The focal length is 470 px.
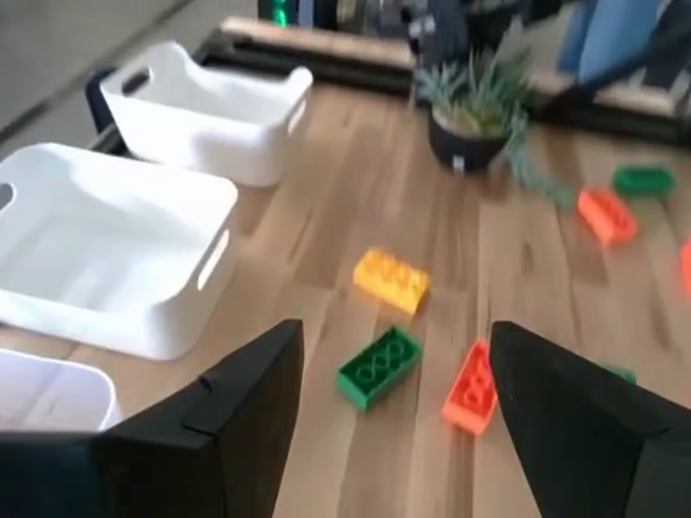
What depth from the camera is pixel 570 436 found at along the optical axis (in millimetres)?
75

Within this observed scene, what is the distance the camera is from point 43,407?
33.1 cm

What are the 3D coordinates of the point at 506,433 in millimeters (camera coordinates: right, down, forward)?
(120, 130, 340)

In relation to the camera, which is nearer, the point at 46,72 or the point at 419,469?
the point at 419,469

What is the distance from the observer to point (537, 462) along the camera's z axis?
0.09 meters

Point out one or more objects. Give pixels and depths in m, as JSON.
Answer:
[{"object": "green block", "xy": [379, 366], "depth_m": 0.356}, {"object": "yellow block", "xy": [390, 278], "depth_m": 0.414}, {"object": "red-orange block", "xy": [471, 387], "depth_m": 0.343}]

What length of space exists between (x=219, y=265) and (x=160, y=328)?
0.246 feet

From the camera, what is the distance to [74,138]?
201.0 cm

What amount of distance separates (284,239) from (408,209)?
14.2 centimetres

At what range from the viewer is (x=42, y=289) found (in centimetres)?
39.8

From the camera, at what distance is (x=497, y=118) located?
517mm

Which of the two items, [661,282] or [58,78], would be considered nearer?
[661,282]

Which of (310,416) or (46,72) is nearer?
(310,416)

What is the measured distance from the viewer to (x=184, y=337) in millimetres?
355

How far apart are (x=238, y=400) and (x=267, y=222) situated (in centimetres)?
42.2

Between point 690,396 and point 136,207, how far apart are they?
0.51 meters

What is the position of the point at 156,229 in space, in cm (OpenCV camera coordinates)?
(-17.8, -2.8, 44.6)

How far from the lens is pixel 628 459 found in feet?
0.20
